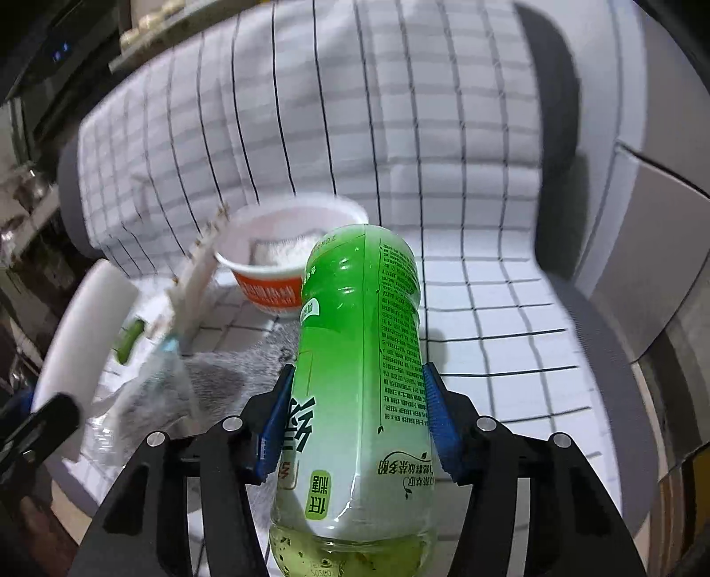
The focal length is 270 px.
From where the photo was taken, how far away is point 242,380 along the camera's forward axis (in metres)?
0.17

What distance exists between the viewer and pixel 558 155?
212 millimetres

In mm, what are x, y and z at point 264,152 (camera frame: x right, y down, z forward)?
(-103, -163, 258)

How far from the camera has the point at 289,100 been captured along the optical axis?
0.735 ft

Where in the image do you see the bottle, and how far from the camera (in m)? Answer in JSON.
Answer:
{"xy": [360, 377], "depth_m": 0.092}

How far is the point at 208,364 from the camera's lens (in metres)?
0.18

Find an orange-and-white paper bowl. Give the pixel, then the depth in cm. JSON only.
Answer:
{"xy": [284, 271], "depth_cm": 19.8}

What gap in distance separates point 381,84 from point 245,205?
20.9cm

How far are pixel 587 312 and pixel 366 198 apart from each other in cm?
26.7

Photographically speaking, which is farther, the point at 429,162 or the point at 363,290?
the point at 429,162

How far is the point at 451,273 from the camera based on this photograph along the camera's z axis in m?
0.29

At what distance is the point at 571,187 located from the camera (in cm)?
33.3

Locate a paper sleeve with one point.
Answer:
[195,284]

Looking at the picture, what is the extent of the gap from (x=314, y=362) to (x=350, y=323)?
21 mm

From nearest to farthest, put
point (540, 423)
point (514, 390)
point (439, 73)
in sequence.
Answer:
point (540, 423) → point (514, 390) → point (439, 73)

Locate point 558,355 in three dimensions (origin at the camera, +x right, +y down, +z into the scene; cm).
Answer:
(16.7, 4.6, 18.2)

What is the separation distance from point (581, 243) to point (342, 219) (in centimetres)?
39.7

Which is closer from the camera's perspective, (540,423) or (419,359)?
(419,359)

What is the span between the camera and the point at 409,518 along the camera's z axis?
0.216ft

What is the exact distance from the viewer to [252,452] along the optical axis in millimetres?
67
